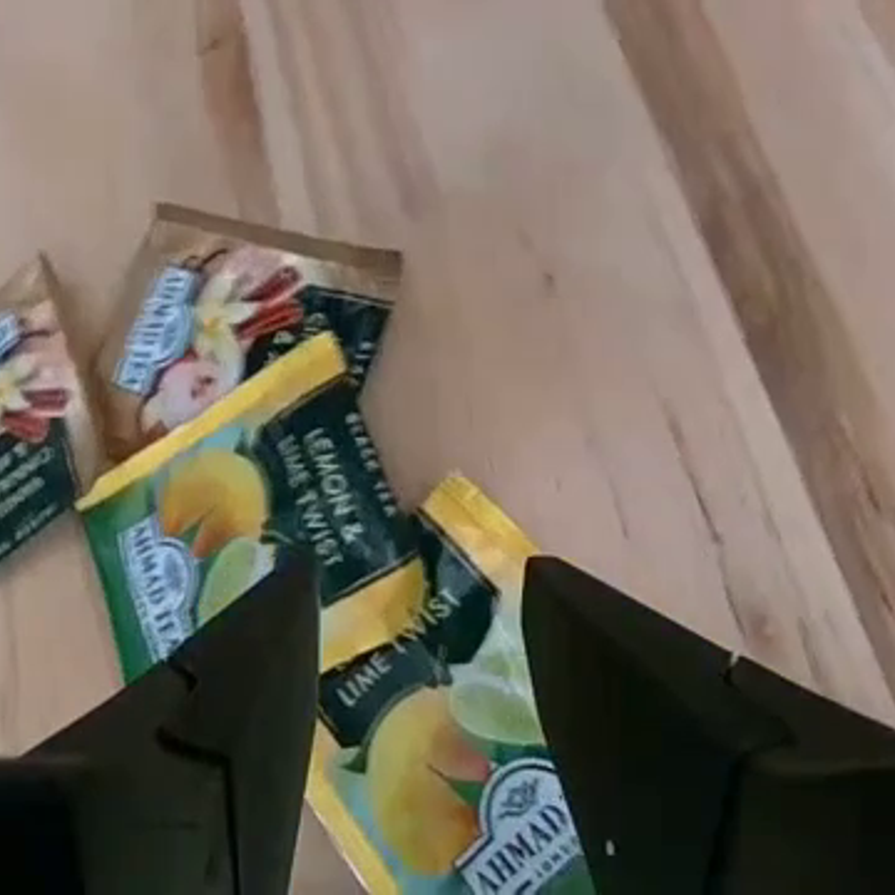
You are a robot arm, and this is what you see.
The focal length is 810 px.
right or left: gripper position relative to the yellow-green tea packet at pixel (257, 483) in the photo?
a. left
b. right
=> b.
In the image, is the brown packet at pixel (239, 287) up or down from the yellow-green tea packet at pixel (257, 483)?
a. up
b. down
=> a.
From the gripper, is the brown packet at pixel (239, 287) toward the left or right edge of the image?
a. right
b. left
=> b.
Quick check: if the gripper pushes 4 cm straight ahead, do the fingertips go beyond the yellow-green tea packet at pixel (257, 483)?
a. Yes
b. No
=> b.
